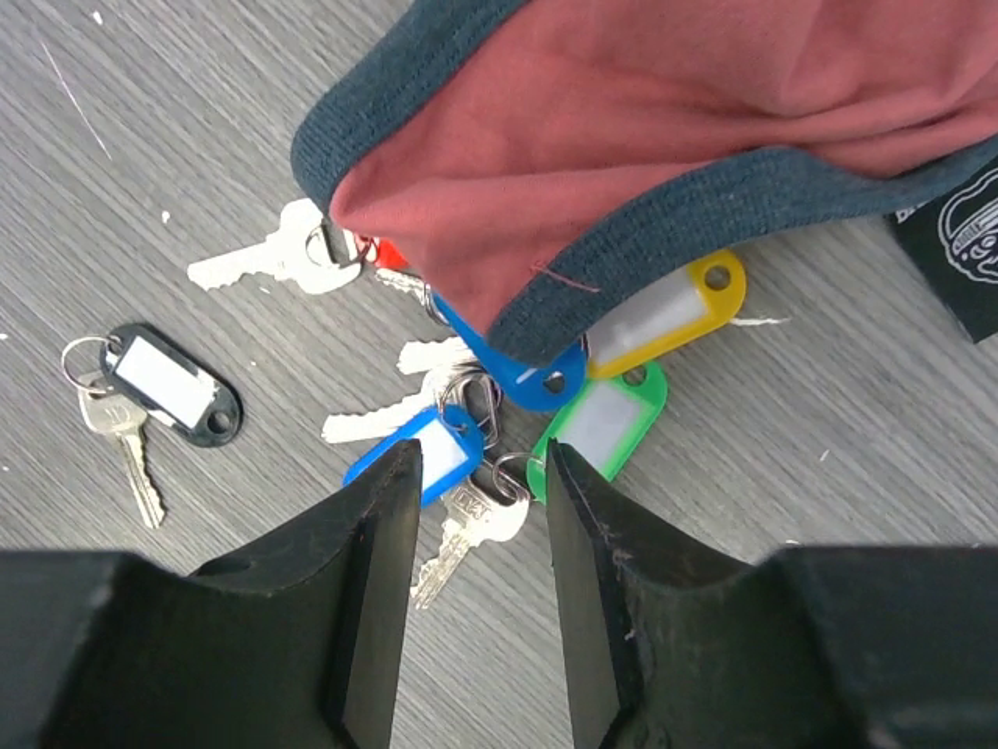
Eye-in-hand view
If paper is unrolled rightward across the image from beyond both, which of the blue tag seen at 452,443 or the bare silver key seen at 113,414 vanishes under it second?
the blue tag

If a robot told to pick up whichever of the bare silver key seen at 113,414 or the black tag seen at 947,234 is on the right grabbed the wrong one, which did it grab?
the bare silver key

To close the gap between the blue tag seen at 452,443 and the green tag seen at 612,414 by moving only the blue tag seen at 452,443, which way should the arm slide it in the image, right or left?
right

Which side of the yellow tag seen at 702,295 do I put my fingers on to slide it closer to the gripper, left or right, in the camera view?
right

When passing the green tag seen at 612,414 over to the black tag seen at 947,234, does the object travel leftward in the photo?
no

